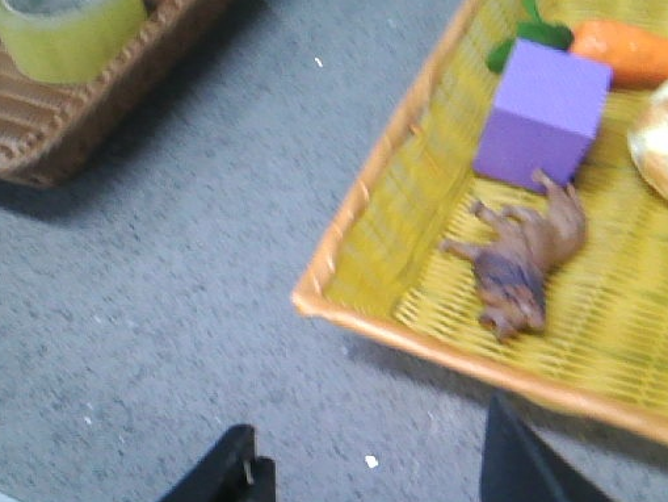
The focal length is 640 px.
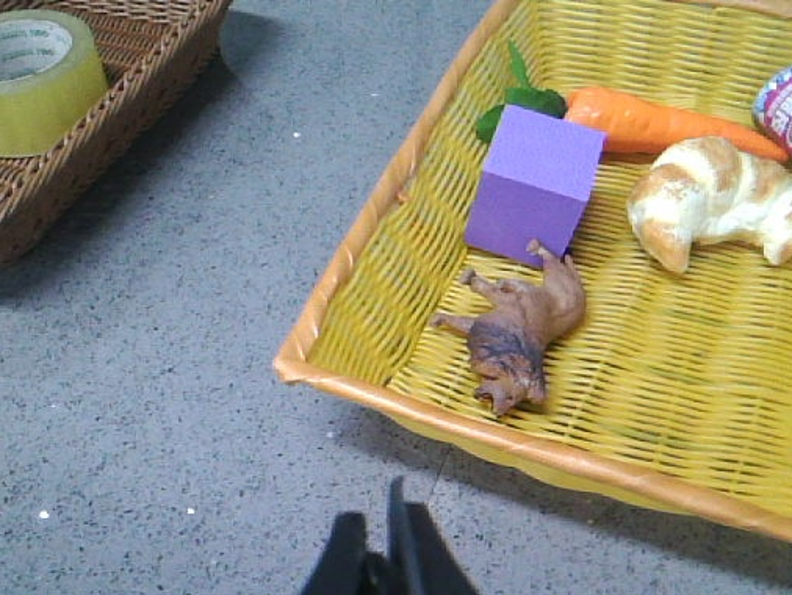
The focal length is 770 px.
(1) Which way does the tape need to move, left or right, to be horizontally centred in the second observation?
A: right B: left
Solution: A
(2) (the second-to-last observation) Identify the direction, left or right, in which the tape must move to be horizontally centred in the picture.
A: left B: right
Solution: B
